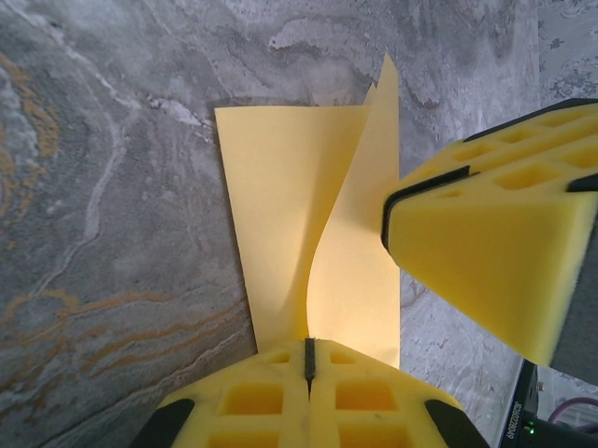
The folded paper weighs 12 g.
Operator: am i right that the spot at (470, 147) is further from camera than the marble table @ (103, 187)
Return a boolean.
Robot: true
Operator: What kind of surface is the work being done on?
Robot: A grey marble-patterned surface
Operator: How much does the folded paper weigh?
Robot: 12 g
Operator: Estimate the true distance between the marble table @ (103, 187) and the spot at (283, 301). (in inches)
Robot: around 2.0 inches
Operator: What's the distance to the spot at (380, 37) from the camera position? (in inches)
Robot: around 5.4 inches
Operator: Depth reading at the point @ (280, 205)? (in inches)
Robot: around 3.7 inches
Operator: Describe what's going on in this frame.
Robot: A folded piece of yellow paper lies on a grey marble-patterned surface, with one flap lifted up. Two yellow gripper fingers with black parts reach in from the bottom and the right, close to the paper.
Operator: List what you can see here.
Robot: Folded yellow paper, two yellow and black gripper fingers, a grey marbled surface, and part of a dark device with a cable at the lower right.
